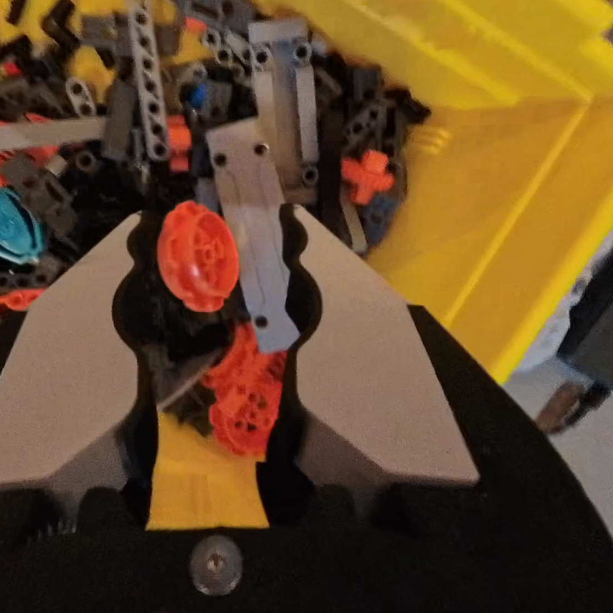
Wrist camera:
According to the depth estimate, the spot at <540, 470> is 7.4 cm from the camera.
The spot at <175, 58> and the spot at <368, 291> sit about 13.7 cm from each other.
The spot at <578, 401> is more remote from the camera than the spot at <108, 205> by 16.0 cm.
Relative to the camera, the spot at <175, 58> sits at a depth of 16.9 cm.
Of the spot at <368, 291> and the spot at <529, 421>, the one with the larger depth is the spot at <368, 291>.
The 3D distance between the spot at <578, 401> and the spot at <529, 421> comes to 28.6 cm.
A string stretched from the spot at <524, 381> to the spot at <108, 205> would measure 27.1 cm.
